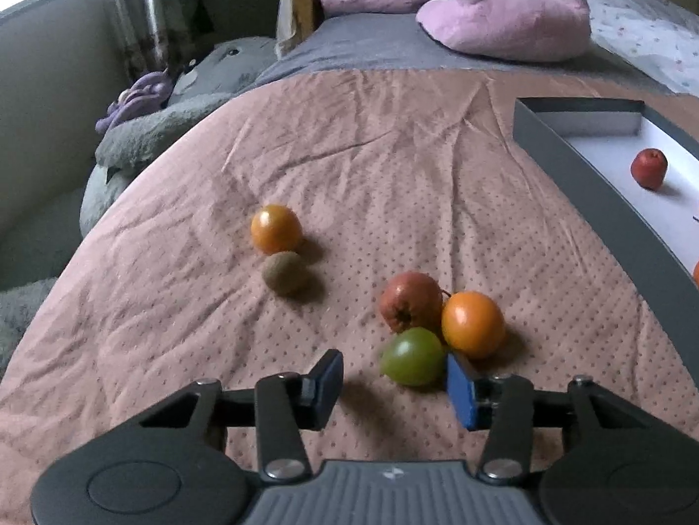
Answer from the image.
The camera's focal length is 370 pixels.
<question>Teleop here, how wide is the brown fuzzy fruit so I can set the jaws? Report lengths in mm.</question>
<answer>26 millimeters.</answer>
<question>How far does the camera sit from the brown fuzzy fruit? Report lengths in mm.</question>
<answer>206 millimeters.</answer>
